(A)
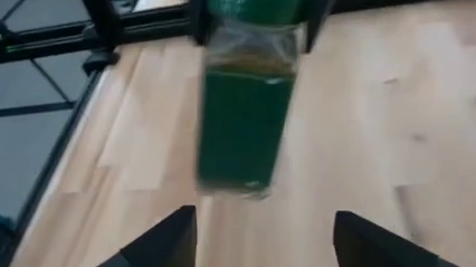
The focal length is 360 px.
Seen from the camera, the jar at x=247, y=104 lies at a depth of 0.167 metres.
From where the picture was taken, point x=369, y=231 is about 0.088 metres away.
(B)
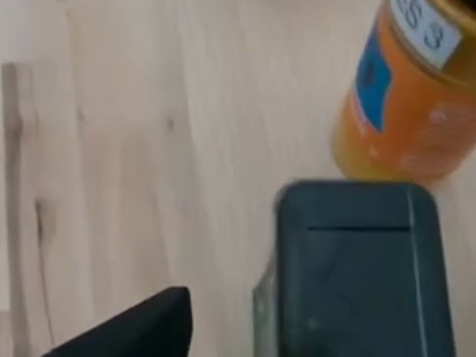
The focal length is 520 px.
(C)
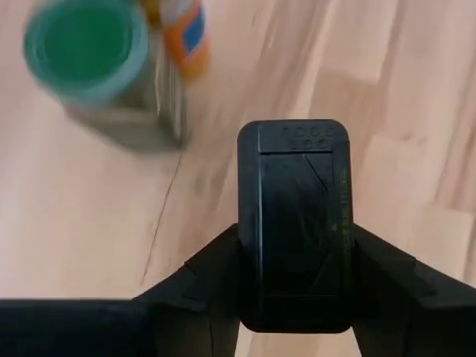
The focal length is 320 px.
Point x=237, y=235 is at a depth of 0.091 metres.
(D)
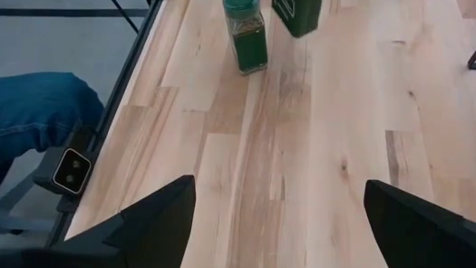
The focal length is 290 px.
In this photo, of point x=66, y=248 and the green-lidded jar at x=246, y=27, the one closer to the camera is point x=66, y=248.
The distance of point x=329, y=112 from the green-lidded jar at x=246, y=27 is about 0.150 metres.
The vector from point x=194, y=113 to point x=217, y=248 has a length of 0.182 metres.
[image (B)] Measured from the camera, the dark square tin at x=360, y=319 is 0.086 metres away.
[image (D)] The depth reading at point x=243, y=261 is 0.303 metres.
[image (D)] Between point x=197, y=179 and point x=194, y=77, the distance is 0.163 metres.
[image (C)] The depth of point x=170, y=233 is 0.217 metres.
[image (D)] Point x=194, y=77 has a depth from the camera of 0.443 metres.
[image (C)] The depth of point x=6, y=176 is 0.221 metres.
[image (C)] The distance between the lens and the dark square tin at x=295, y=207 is 0.084 metres.
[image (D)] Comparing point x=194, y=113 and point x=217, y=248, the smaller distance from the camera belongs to point x=217, y=248.
